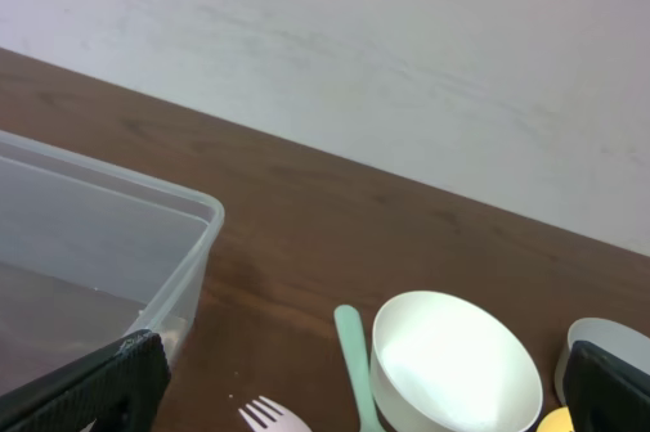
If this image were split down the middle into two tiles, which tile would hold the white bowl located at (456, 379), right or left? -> right
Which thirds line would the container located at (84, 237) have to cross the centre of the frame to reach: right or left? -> right
